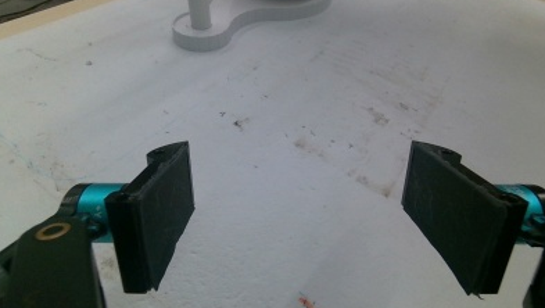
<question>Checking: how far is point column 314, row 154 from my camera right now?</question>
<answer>Approximately 22 cm</answer>
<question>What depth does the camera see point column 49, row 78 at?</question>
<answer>Approximately 25 cm</answer>
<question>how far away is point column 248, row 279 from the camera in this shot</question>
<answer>Approximately 16 cm</answer>
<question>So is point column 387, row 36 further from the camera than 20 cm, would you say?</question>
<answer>Yes</answer>
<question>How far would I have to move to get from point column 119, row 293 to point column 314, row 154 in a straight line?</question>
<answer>Approximately 14 cm</answer>
